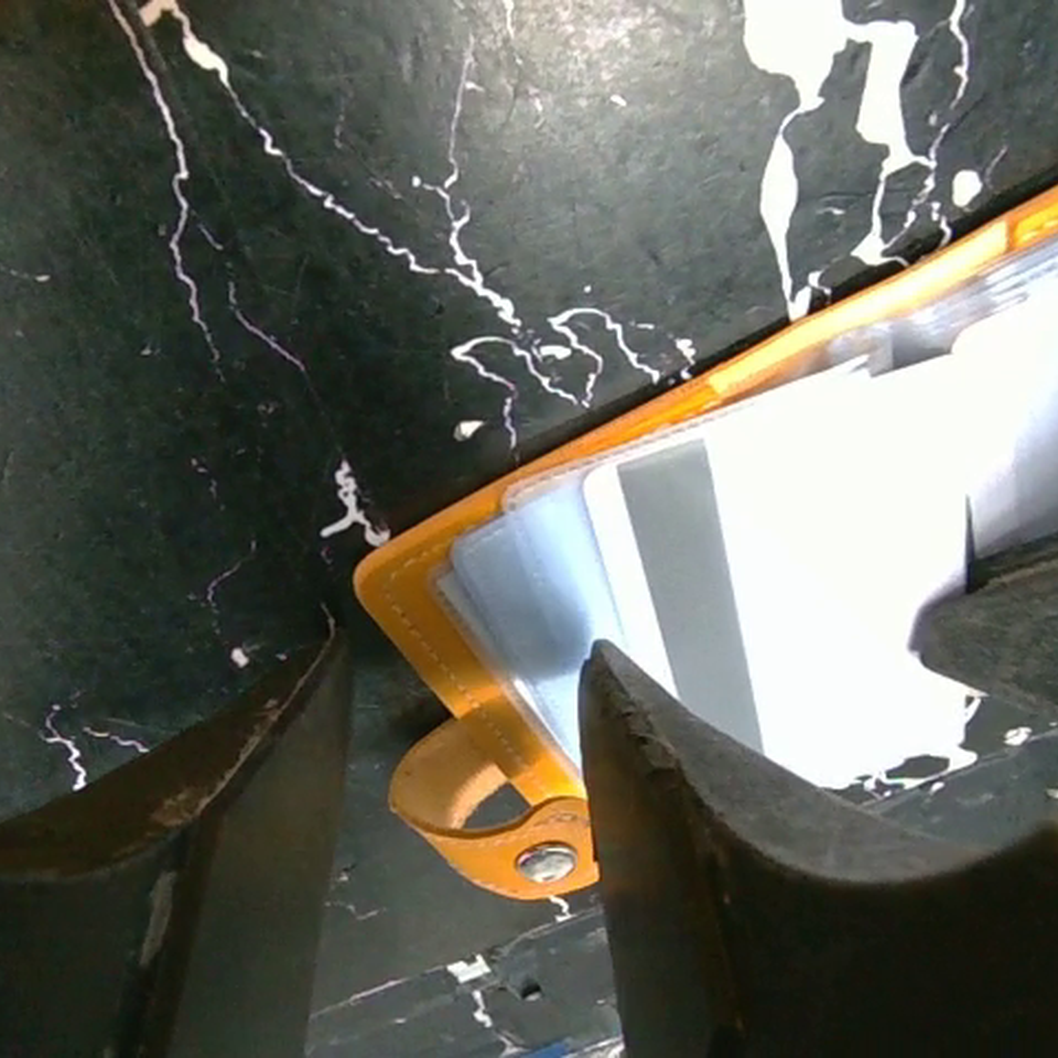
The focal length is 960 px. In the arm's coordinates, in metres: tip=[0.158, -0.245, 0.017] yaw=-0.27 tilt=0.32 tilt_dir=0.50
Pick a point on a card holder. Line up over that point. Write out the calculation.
Card holder: pixel (492, 748)
Where the gripper would land: (457, 652)
Offset right in the image ≈ 0.006 m
Offset up in the image ≈ -0.023 m
Image right, in the arm's axes = (cos(yaw), sin(yaw)) = (cos(-0.27), sin(-0.27)) = (0.964, -0.267)
Image up, in the arm's axes = (-sin(yaw), cos(yaw)) = (0.267, 0.964)
Move = offset right × image right + offset up × image up = 0.006 × (0.964, -0.267) + (-0.023) × (0.267, 0.964) = (0.000, -0.024) m
New position = tip + move = (0.158, -0.245) + (0.000, -0.024) = (0.158, -0.269) m
Distance to move = √(0.000² + (-0.024)²) = 0.024 m
Lined up before the move (within 0.02 m)? 0.024 ≥ 0.02, so no
